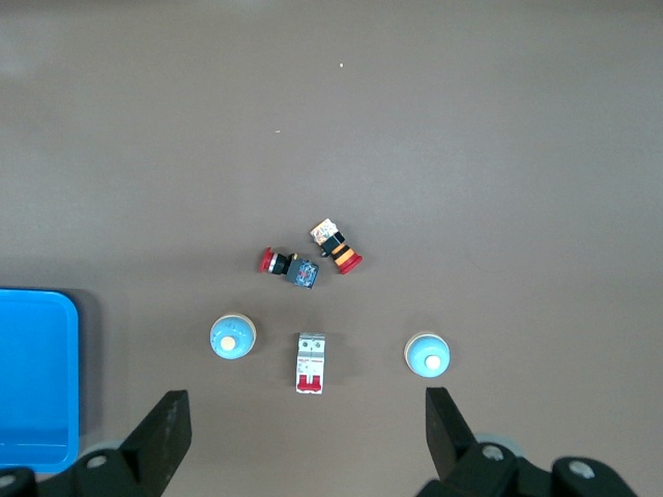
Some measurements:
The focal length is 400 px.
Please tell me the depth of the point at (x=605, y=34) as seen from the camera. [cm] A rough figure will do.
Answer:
56
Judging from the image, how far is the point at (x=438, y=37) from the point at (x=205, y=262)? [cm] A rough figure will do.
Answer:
46
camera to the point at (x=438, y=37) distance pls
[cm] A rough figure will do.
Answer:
56
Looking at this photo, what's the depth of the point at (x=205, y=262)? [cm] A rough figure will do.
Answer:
58
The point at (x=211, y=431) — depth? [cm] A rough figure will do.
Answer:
60
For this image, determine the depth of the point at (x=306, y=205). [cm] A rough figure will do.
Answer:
57
